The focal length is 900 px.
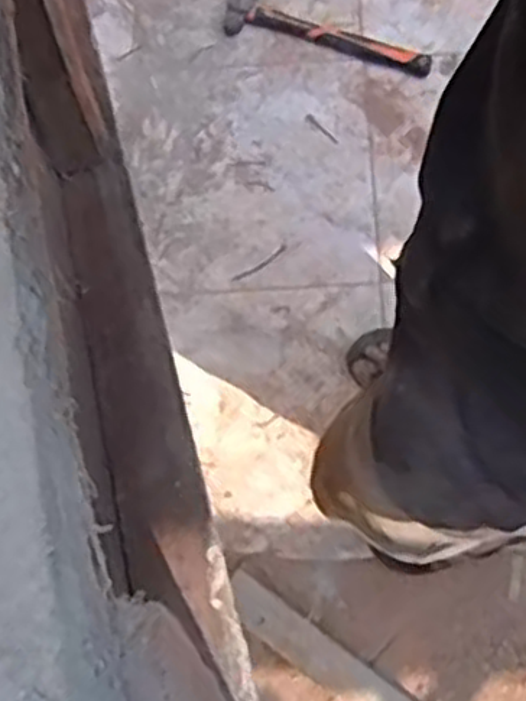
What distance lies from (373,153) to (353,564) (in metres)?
0.635

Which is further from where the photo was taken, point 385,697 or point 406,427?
point 385,697

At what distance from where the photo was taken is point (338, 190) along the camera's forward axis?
56.96 inches

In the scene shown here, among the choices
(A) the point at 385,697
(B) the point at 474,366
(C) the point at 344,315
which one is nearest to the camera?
(B) the point at 474,366

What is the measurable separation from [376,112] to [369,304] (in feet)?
1.107

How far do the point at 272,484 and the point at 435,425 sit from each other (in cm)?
81.3

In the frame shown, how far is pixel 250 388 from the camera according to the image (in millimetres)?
1373

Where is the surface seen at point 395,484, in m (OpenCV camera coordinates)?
(0.094, 0.092, 0.646)

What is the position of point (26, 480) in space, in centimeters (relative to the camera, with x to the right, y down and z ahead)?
(-4.0, 2.1, 16.3)

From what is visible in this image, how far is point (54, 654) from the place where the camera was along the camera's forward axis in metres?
0.146

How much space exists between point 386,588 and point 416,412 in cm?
77.1

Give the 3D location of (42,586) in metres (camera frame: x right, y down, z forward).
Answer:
(-0.034, 0.036, 0.152)

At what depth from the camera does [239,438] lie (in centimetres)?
137.8

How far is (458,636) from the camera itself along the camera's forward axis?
129.3 centimetres

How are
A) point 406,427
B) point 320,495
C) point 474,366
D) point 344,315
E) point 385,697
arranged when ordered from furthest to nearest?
point 344,315
point 385,697
point 320,495
point 406,427
point 474,366

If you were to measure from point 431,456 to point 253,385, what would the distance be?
79.5 centimetres

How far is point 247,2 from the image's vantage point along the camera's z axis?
58.98 inches

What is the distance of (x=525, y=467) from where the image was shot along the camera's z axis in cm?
49.7

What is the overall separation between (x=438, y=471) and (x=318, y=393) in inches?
31.29

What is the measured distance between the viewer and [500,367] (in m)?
0.483

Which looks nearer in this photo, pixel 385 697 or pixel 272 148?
pixel 385 697

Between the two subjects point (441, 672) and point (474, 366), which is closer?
point (474, 366)

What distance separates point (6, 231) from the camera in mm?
196
